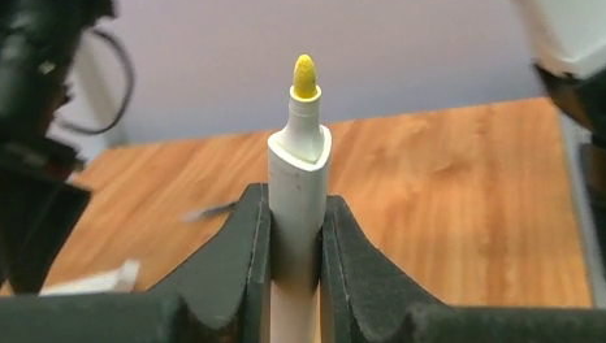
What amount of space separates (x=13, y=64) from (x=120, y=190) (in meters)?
0.487

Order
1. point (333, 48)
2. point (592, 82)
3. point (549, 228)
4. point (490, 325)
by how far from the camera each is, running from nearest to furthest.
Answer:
point (490, 325) < point (592, 82) < point (549, 228) < point (333, 48)

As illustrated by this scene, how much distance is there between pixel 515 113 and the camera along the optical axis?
0.676 m

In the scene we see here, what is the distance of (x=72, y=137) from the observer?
3.068ft

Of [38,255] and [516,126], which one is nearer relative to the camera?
[38,255]

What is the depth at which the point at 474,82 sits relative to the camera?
0.779 metres

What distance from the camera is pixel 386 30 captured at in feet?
2.542

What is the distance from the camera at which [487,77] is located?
77.0 cm

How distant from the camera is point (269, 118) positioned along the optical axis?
905 millimetres

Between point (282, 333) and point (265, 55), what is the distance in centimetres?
75.0

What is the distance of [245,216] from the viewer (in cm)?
11.9

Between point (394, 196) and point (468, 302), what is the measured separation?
176mm

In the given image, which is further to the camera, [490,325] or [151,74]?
[151,74]

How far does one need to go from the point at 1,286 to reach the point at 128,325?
371 mm

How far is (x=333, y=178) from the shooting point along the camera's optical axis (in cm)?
65.8

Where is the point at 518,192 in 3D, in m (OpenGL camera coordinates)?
(0.204, -0.020, -0.533)

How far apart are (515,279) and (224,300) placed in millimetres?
406

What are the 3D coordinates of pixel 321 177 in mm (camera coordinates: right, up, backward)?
(4, -1, -109)

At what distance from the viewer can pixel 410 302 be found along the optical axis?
0.078 meters

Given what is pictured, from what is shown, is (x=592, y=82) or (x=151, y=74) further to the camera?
(x=151, y=74)

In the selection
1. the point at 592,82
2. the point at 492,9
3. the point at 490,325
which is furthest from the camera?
the point at 492,9

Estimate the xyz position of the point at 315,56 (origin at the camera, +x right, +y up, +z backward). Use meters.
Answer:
(0.018, 0.172, -0.827)

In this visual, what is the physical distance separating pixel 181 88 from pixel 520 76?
527 mm
